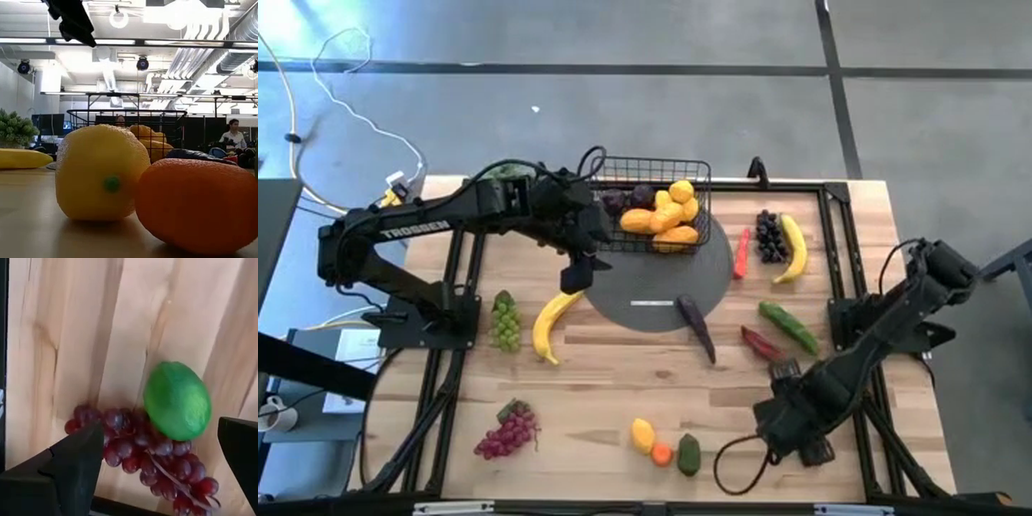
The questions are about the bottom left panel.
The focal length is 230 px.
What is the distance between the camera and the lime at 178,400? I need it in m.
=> 0.165 meters
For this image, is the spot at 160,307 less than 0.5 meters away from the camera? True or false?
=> true
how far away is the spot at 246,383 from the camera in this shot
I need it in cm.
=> 19.7 centimeters
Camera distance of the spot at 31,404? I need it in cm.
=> 23.9 centimeters
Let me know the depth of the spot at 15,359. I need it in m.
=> 0.224 meters
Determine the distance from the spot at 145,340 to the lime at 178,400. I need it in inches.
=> 2.5 inches
